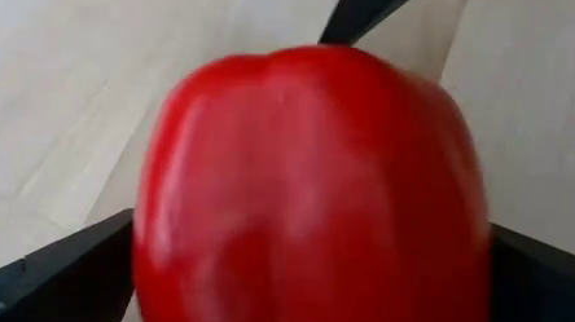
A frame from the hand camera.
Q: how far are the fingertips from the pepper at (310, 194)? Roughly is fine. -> Around 4cm, I'd say.
